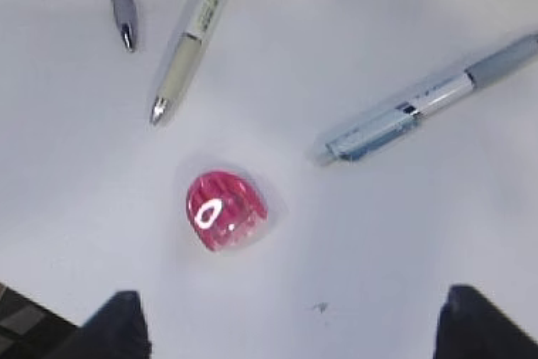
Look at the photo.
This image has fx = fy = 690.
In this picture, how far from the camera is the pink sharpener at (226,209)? 36.8 cm.
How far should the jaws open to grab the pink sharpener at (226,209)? 3.7 cm.
